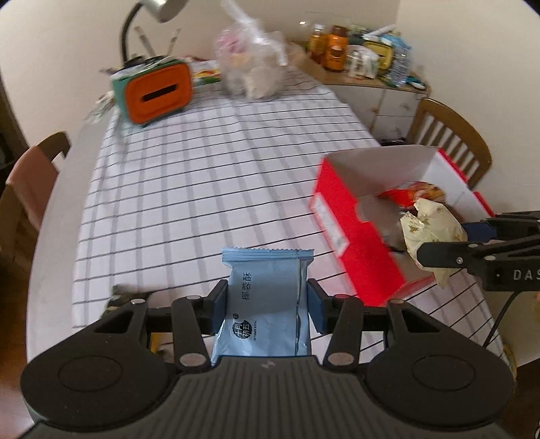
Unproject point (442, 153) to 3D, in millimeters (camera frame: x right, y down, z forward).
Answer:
(353, -143, 404)

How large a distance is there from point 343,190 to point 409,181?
258mm

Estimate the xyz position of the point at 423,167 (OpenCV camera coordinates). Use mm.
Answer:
(328, -121, 451)

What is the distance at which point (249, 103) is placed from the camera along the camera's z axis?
0.661 m

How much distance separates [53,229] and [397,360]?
0.562 meters

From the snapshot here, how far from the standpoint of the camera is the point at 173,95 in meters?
0.563

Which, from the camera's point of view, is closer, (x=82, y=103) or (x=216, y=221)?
(x=216, y=221)

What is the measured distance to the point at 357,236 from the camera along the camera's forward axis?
1.030ft

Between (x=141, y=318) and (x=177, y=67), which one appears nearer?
(x=141, y=318)

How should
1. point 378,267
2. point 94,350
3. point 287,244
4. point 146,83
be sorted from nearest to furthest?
point 94,350, point 378,267, point 287,244, point 146,83

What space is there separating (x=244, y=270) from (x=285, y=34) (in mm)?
1093

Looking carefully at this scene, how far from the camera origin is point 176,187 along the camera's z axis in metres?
0.450

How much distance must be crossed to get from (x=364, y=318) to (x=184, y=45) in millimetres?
1105

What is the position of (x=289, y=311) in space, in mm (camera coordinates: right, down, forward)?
(12, 46, 129)

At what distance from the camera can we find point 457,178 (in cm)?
38.2

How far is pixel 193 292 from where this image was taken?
0.333m

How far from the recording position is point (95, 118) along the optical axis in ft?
2.025

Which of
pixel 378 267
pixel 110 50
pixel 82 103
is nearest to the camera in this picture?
pixel 378 267

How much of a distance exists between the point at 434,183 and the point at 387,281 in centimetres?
32.5

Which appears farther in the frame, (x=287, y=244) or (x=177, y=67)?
(x=177, y=67)

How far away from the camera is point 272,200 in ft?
1.457

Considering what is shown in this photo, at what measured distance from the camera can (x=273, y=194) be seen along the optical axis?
0.454 metres

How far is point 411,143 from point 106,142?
129.0cm
